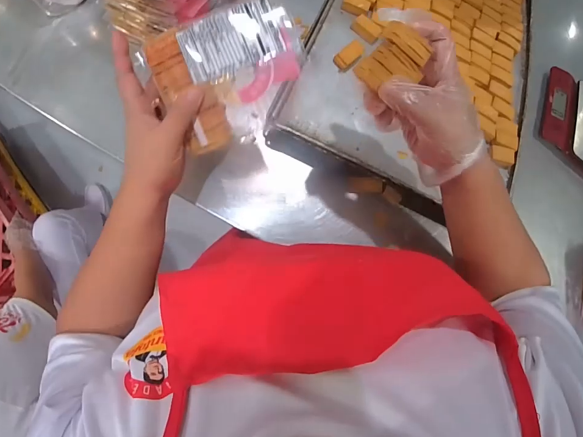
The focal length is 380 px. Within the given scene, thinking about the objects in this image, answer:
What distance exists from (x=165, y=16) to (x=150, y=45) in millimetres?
99

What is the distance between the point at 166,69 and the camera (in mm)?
273

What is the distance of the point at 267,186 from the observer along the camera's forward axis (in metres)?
0.44

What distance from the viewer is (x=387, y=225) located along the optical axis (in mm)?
438

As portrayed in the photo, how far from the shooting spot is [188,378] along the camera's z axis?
0.21 meters

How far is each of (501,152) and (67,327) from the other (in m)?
0.54

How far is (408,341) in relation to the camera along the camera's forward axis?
0.23m

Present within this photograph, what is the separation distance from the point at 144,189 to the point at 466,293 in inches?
10.42

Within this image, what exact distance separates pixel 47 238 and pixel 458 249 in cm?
84.5

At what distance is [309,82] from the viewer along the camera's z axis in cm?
41.6

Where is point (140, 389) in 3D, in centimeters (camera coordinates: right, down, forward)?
(-9.3, 11.3, 20.8)

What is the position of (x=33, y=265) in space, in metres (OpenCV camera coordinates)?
(-0.545, 0.120, 0.661)

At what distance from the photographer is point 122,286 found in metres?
0.31

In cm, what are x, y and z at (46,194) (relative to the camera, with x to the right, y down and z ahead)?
(-86.1, -5.9, 111.6)

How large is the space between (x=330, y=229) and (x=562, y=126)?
0.41 metres

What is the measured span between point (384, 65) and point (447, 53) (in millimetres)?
54

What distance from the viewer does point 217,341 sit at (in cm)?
23.0

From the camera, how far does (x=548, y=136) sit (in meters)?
0.47
